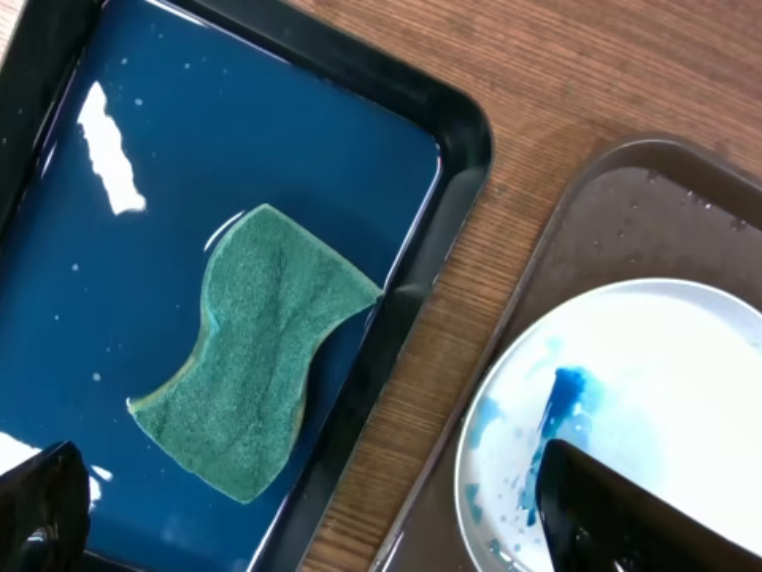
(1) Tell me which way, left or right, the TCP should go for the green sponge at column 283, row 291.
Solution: left
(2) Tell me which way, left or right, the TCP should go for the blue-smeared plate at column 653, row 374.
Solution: right
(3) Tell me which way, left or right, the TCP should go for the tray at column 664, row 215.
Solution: right
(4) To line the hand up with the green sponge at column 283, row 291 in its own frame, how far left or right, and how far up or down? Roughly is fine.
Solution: 13mm to the left, 24mm down
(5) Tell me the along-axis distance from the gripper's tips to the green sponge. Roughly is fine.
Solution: 122mm
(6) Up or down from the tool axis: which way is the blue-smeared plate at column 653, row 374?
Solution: down
